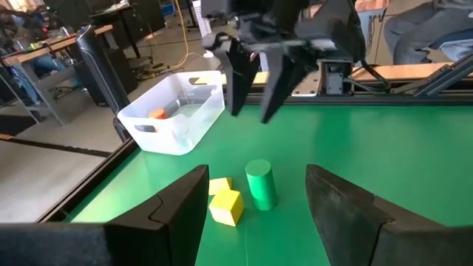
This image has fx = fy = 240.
The green cylinder at column 259, row 170 — how wide is it in reality? A rough figure will do. Answer: approx. 1 inch
From this vantage point, how far off is the green cylinder at column 259, row 170? A rough figure will do. Answer: approx. 11 inches
